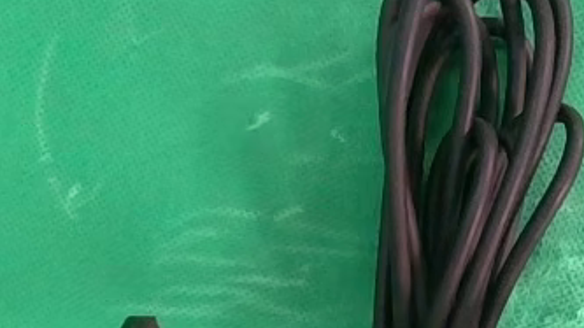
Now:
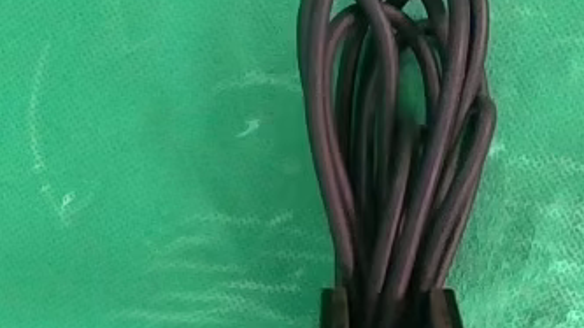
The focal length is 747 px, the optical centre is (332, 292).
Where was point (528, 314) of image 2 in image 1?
[538, 311]
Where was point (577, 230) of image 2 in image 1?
out of view
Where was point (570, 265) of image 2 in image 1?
[582, 262]
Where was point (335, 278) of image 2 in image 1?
moved
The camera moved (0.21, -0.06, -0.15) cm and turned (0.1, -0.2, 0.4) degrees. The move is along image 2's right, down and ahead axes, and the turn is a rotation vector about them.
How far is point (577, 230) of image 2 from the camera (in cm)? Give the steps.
Same point in image 1: out of view, so can't triangulate
Depth by eye ≈ 15.3 cm
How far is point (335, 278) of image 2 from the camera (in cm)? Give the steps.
Same point in image 1: it moved, so can't triangulate
Depth by eye ≈ 15.5 cm
